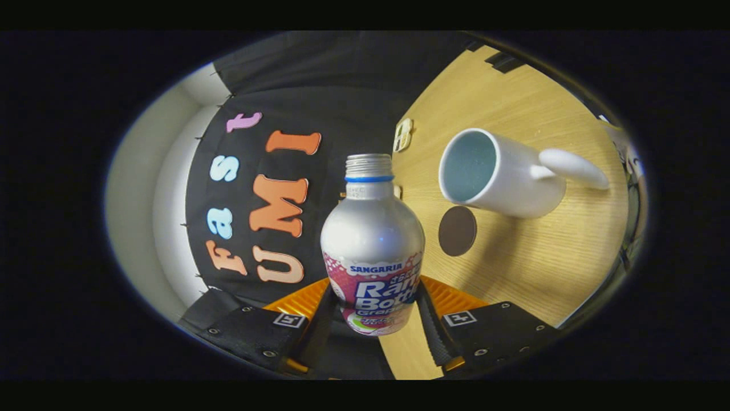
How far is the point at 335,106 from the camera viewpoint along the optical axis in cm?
64.6

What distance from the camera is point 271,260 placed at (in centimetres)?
78.2

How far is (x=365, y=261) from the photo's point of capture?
0.287 feet

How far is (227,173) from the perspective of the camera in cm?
67.8

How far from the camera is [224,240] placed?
2.431 ft

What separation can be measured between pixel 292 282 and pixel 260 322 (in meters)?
0.896

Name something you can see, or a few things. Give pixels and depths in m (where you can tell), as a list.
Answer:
- wooden table [530, 257]
- white cup [502, 173]: 0.078 m
- white wall [142, 188]
- silver bottle [372, 240]: 0.087 m
- round dark brown coaster [457, 230]: 0.225 m
- black cloth booth wall [319, 74]

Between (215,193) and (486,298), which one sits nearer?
(486,298)

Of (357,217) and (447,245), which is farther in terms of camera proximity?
(447,245)

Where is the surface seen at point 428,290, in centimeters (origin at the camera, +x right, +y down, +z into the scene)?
(3.8, 5.6, 10.4)

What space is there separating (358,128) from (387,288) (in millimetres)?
728

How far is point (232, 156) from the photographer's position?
66.3 centimetres

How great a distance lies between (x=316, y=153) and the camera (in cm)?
68.8

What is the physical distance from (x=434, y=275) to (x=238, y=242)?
0.891 meters

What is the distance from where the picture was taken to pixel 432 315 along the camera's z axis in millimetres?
79

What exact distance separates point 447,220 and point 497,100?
204 mm

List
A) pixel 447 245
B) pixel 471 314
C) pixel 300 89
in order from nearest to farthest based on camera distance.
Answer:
pixel 471 314 < pixel 447 245 < pixel 300 89

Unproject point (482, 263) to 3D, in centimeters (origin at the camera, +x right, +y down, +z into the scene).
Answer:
(12.3, 6.3, 17.0)
